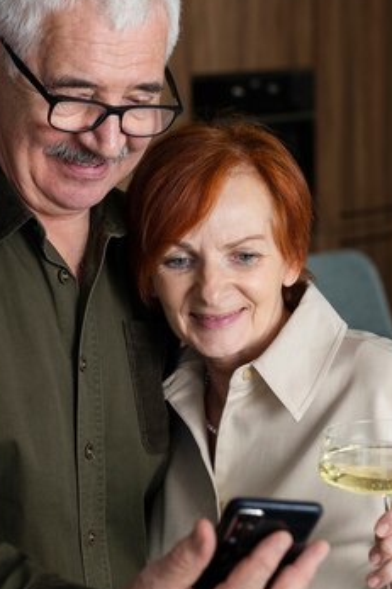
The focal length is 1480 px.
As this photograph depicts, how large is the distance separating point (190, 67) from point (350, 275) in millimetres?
1523

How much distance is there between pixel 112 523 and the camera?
1.75 metres

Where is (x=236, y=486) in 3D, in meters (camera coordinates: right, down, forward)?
(0.05, 0.23, 1.81)

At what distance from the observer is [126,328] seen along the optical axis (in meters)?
1.83

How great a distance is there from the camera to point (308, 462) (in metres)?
1.77

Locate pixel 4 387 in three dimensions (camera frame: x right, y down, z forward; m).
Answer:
(-0.21, 0.10, 1.61)

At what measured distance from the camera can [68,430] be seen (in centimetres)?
168

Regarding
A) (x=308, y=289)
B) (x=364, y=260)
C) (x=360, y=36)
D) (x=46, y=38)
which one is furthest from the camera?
(x=360, y=36)

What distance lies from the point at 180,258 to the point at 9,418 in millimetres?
340

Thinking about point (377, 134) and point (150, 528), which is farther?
point (377, 134)

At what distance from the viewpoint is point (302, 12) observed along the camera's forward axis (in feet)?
17.8

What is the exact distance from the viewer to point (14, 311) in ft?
5.42

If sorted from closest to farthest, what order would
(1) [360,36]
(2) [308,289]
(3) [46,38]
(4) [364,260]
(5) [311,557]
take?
1. (5) [311,557]
2. (3) [46,38]
3. (2) [308,289]
4. (4) [364,260]
5. (1) [360,36]

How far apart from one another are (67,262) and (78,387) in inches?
6.4

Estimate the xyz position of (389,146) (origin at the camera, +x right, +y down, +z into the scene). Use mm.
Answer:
(762, -581, 5836)

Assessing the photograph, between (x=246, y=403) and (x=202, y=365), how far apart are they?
0.32ft

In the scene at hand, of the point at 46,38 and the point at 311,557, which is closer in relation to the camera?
the point at 311,557

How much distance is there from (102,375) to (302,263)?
31 centimetres

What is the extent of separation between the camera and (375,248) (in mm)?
5743

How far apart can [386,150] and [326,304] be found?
4041mm

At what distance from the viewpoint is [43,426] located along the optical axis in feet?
5.40

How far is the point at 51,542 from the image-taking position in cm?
166

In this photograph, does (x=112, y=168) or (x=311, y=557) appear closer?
(x=311, y=557)
